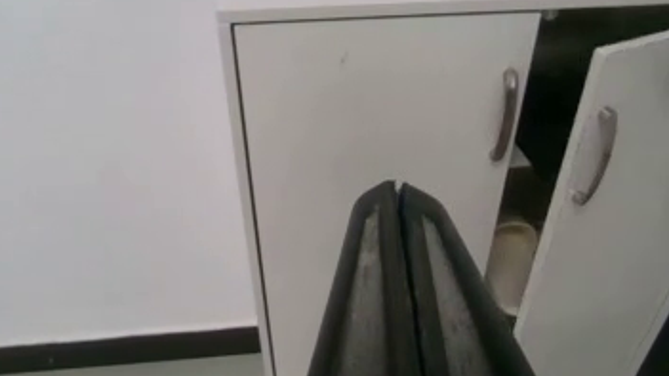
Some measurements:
deeper object, the spot at (31, 373) vs the door @ (635, 205):
the spot at (31, 373)
deeper object, the spot at (119, 18) vs the spot at (10, 357):
the spot at (10, 357)
deeper object, the spot at (307, 207) vs the spot at (128, 189):
the spot at (128, 189)
deeper object, the spot at (225, 323) vs the spot at (633, 81):
the spot at (225, 323)
